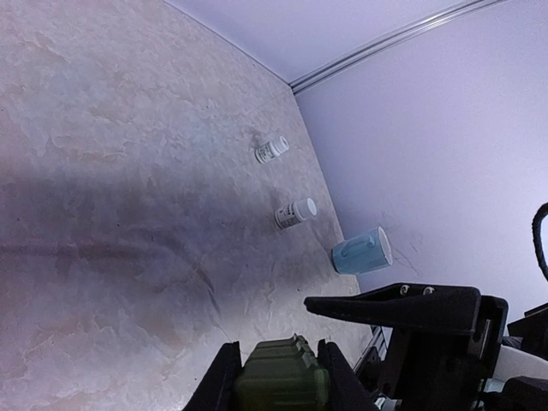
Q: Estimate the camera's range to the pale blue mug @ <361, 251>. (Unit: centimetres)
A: 56.6
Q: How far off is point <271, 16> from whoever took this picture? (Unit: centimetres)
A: 56.9
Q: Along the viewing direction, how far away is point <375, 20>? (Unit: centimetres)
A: 65.0
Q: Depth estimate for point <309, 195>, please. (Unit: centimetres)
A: 63.0
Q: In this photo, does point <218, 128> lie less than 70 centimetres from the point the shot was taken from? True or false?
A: true
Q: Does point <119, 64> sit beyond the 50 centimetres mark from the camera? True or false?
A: false
